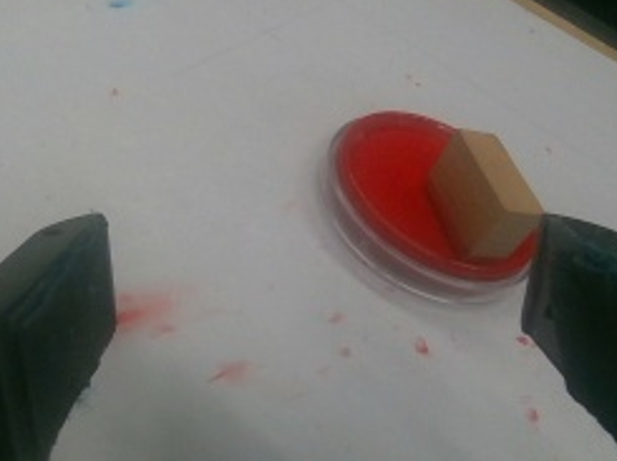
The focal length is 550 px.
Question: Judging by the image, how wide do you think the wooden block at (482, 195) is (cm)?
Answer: 2.4 cm

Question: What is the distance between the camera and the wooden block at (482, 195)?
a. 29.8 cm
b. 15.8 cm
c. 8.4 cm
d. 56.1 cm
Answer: b

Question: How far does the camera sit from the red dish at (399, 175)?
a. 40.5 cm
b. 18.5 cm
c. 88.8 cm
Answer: b

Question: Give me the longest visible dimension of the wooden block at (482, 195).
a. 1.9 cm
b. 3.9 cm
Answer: b

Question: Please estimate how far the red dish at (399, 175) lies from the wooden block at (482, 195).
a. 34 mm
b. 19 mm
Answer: a

